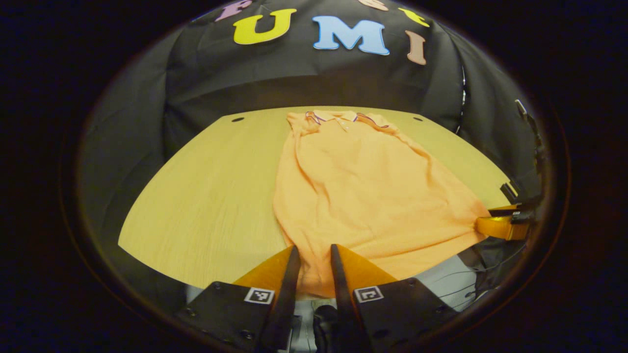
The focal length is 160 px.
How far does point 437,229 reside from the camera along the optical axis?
0.163 m

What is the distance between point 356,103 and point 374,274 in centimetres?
86.2

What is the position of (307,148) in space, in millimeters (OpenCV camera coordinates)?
(-16, -81, 339)

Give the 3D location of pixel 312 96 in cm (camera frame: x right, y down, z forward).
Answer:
(-1.1, -48.7, 68.9)

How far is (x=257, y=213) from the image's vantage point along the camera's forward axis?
209 millimetres

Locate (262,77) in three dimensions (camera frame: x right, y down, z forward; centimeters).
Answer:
(-25.7, -58.6, 58.7)

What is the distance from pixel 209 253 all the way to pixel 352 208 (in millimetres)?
207

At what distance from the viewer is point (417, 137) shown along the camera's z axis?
1.456 ft

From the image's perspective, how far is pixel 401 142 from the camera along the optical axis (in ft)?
1.229

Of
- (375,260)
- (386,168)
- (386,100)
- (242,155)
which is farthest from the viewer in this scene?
(386,100)

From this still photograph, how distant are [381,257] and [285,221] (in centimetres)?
12.8

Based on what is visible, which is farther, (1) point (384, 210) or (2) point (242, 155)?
(2) point (242, 155)

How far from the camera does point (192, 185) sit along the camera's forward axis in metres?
0.251

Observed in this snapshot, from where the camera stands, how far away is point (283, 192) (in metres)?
0.230

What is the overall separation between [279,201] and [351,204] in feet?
0.330

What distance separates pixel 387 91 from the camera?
67.0cm

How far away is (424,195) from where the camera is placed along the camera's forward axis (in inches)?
8.50

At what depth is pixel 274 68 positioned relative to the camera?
1.837ft

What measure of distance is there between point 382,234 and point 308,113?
50.4 cm

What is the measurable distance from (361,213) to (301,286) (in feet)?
0.418

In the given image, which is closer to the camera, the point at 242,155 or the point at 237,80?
the point at 242,155

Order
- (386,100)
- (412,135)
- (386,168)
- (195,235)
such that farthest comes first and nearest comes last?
(386,100)
(412,135)
(386,168)
(195,235)

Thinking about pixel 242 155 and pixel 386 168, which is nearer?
pixel 386 168
